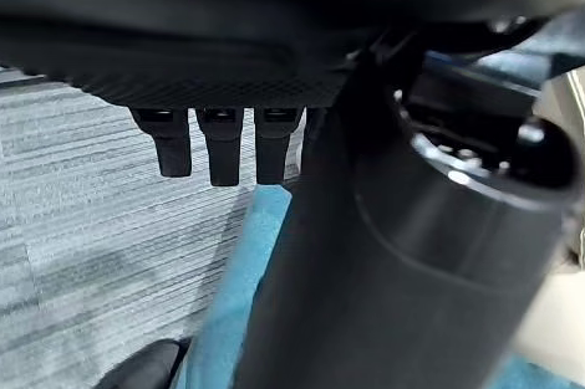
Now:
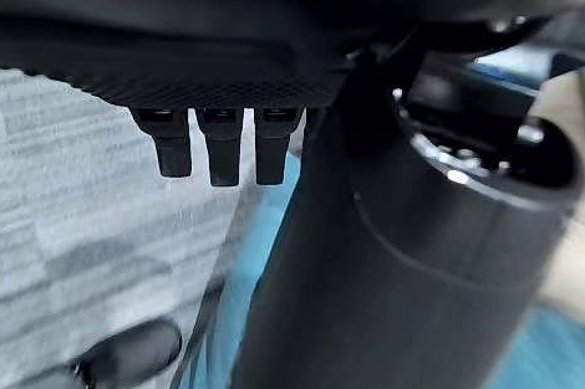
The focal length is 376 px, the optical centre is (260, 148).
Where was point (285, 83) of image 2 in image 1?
on the gripper
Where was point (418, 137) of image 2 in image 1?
on the gripper
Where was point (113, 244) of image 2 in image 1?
[102, 263]
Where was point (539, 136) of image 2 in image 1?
on the gripper
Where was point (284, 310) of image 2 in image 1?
on the gripper
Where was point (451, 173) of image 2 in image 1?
on the gripper
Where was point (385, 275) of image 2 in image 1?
on the gripper
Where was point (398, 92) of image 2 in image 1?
on the gripper
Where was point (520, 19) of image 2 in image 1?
on the gripper
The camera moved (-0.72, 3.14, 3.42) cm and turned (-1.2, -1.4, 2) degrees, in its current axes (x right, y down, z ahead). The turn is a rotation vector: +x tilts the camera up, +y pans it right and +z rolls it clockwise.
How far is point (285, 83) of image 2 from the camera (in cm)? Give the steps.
Match in image 1: it moves with the camera, so can't triangulate
Depth by eye ~ 7.8 cm
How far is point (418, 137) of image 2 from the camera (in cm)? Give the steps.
Match in image 1: it moves with the camera, so can't triangulate
Depth by eye ~ 5.7 cm
